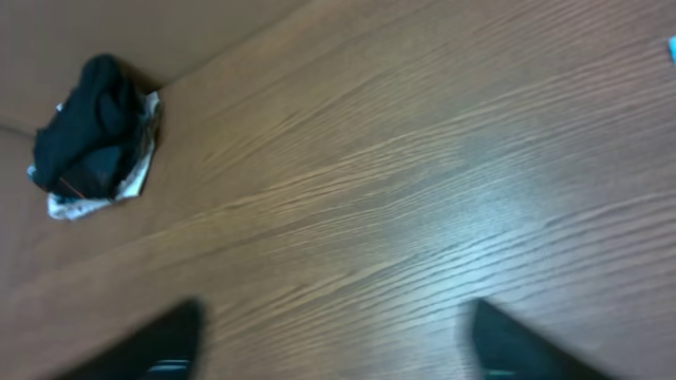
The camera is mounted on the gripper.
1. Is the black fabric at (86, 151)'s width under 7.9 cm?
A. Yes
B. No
B
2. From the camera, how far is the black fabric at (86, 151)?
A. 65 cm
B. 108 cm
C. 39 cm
A
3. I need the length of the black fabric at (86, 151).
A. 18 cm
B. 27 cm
B
